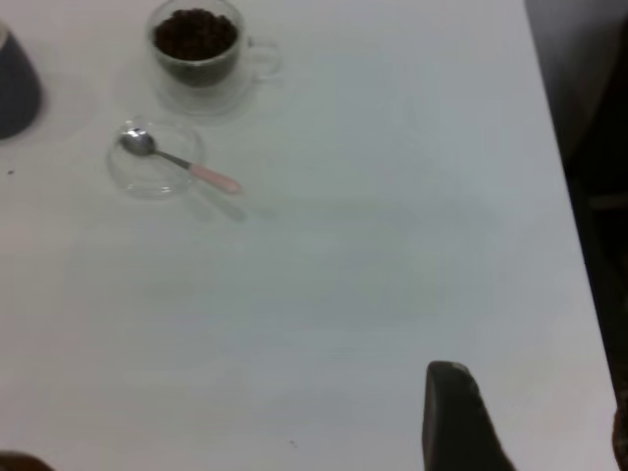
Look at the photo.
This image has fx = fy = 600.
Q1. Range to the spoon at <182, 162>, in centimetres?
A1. 55.8 cm from the camera.

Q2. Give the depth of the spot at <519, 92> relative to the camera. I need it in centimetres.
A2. Roughly 61.6 cm.

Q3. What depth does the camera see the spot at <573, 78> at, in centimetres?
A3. Roughly 97.6 cm from the viewpoint.

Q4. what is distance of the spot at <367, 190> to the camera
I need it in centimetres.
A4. 55.2 cm.

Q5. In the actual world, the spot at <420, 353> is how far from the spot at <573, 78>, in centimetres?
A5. approx 70.0 cm

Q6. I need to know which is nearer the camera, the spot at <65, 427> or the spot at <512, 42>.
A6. That's the spot at <65, 427>.

